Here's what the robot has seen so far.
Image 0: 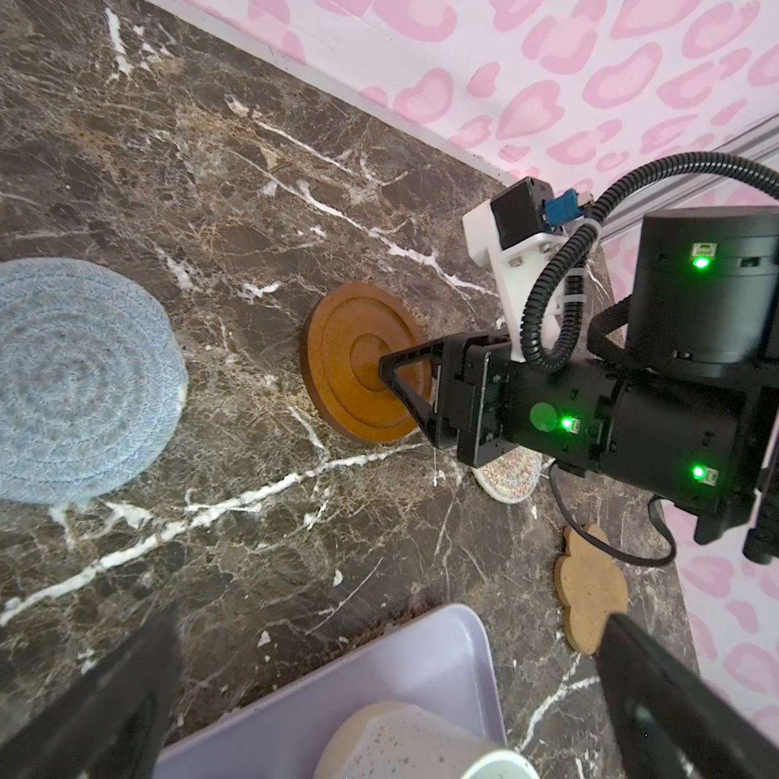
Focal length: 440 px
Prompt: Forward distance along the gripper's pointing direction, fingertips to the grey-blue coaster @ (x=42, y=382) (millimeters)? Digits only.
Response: 116

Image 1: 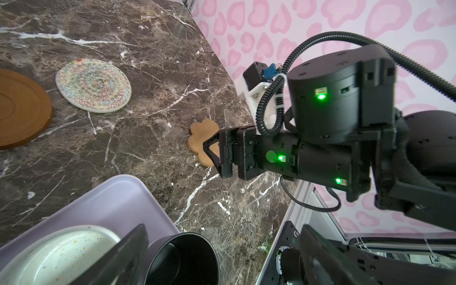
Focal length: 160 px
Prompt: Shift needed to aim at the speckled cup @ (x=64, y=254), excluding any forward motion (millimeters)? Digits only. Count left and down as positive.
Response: 195, 118

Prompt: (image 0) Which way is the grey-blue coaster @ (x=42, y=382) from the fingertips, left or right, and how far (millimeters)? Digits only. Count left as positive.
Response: 151

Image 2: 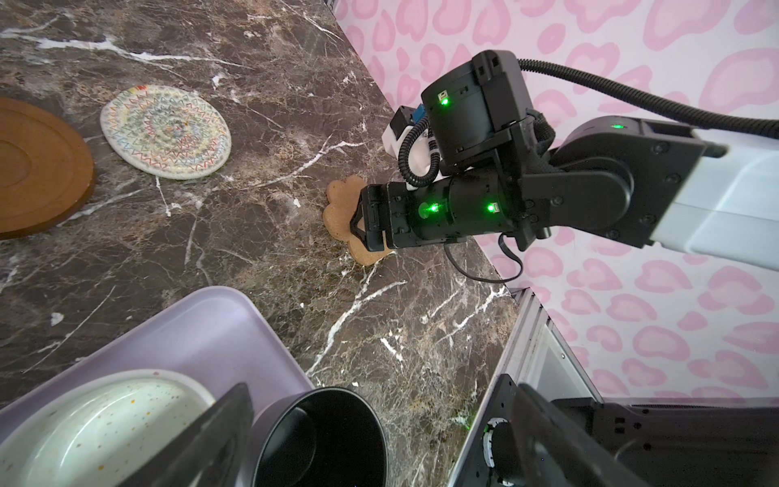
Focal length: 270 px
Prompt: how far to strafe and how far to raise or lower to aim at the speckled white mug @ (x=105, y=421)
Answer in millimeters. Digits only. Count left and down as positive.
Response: 189, 102

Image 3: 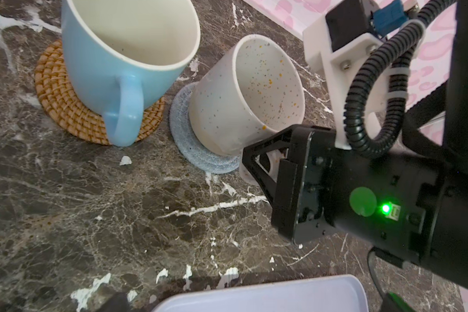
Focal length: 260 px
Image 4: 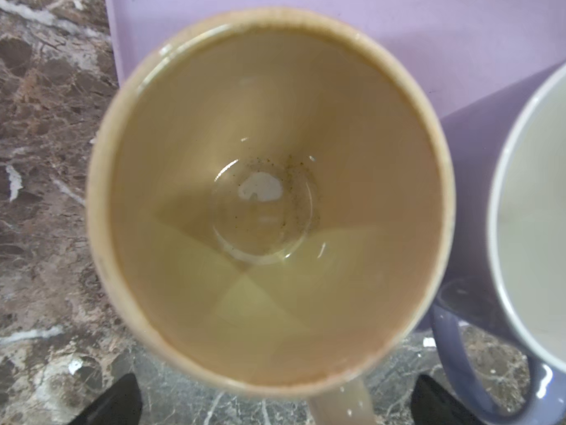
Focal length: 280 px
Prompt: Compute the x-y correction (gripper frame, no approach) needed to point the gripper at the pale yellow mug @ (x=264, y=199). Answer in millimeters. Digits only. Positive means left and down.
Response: 3, -40

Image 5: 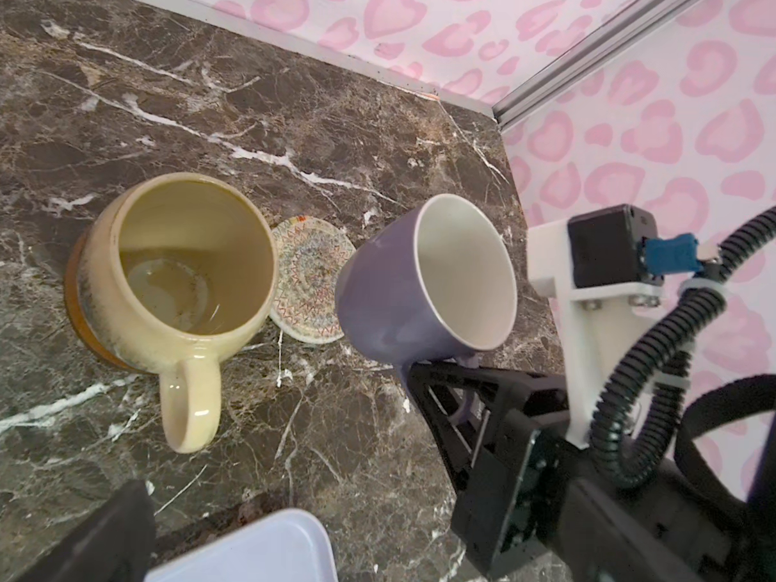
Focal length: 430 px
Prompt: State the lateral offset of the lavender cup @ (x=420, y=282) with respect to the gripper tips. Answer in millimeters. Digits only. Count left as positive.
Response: -37

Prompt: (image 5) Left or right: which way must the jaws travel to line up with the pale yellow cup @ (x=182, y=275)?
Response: left

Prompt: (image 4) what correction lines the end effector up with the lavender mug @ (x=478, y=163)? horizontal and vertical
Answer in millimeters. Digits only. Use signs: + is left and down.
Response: -57, -69

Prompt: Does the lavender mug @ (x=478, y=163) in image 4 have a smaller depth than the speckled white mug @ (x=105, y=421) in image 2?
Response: yep

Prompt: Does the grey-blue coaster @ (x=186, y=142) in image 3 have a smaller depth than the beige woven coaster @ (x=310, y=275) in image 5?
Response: yep

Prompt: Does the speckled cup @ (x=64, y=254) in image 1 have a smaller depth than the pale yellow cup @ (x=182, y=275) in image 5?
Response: yep

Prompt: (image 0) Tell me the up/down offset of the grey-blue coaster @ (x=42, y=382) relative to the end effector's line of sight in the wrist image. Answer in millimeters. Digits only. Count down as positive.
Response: -3

